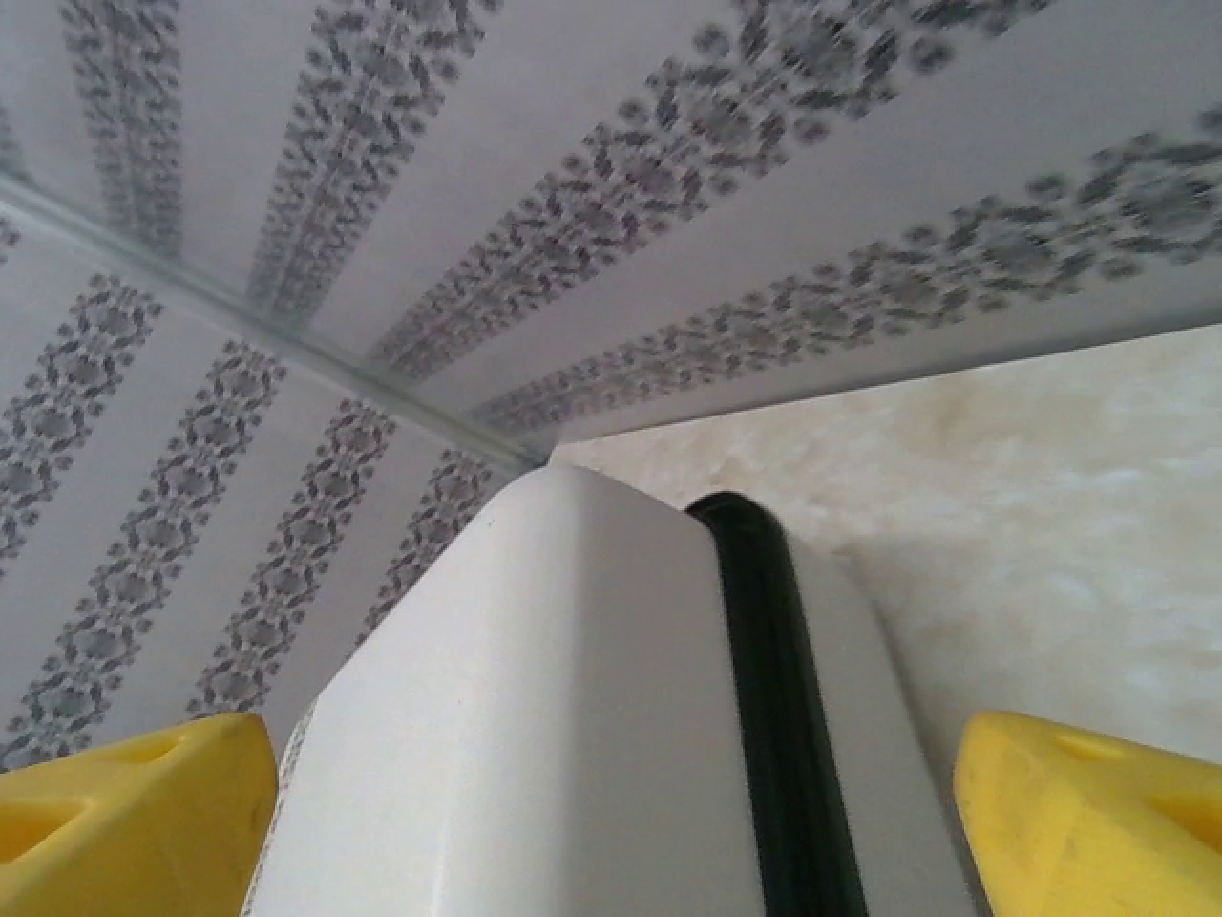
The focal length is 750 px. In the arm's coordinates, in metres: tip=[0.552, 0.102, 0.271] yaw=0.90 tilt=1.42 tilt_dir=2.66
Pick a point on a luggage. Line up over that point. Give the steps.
Luggage: at (554, 707)
Where the gripper would land: below the picture
Offset right in the picture: about -0.101 m
Offset up in the picture: about 0.078 m
Picture right, in the arm's axes = (cos(yaw), sin(yaw)) = (cos(0.90), sin(0.90)) = (0.622, 0.783)
Picture up, in the arm's axes = (-sin(yaw), cos(yaw)) = (-0.783, 0.622)
Move = offset right * picture right + offset up * picture up = -0.101 * (0.622, 0.783) + 0.078 * (-0.783, 0.622) = (-0.124, -0.031) m
Goal = tip + move = (0.552, 0.102) + (-0.124, -0.031) = (0.428, 0.071) m
Distance to move = sqrt((-0.124)^2 + (-0.031)^2) = 0.128 m
Lined up before moving (within 0.02 m)? 0.128 >= 0.02, so no
